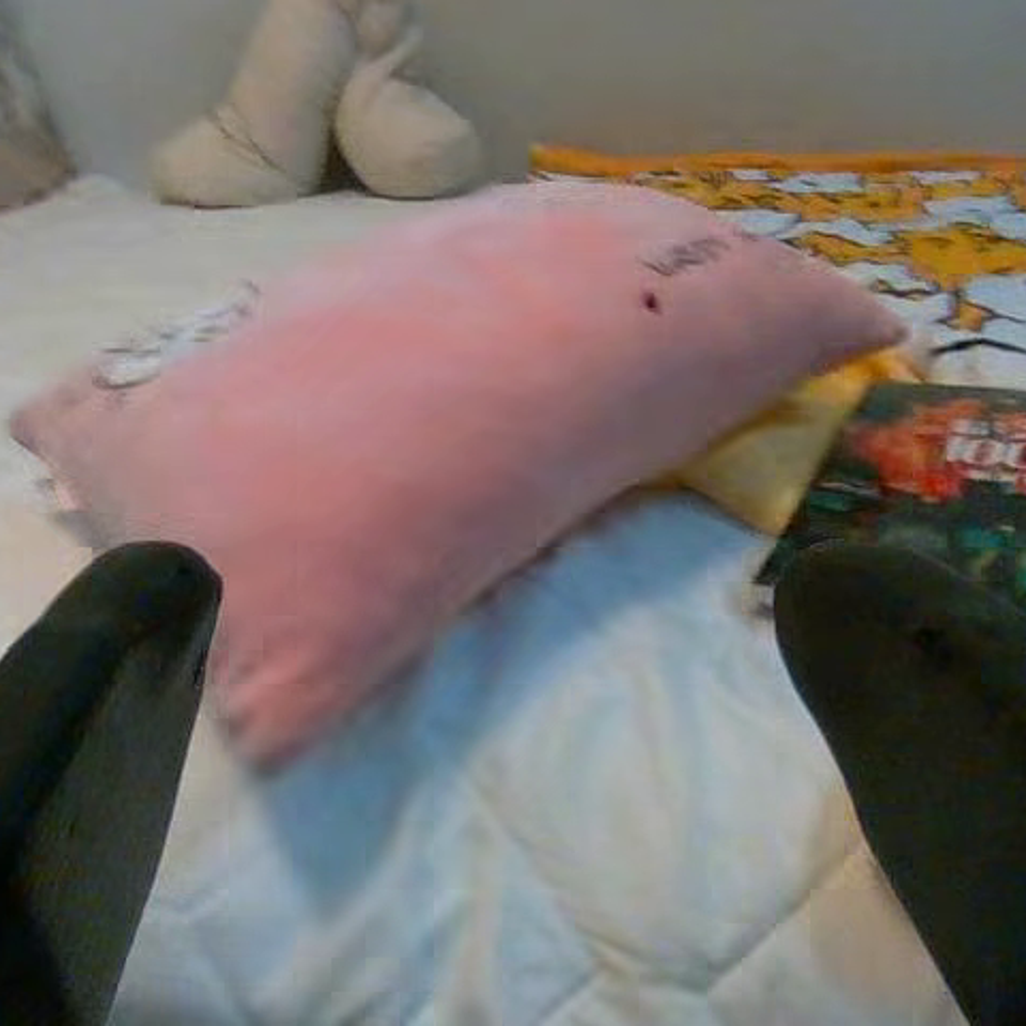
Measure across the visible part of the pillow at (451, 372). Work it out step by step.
Actual size ≈ 16.1 cm
Edges: (363, 242), (562, 534)
Apparent size = √((562 - 363)² + (534 - 242)²) = 353 px
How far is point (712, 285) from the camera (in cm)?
38.1
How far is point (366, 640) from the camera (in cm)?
28.9
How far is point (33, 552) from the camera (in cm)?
45.1
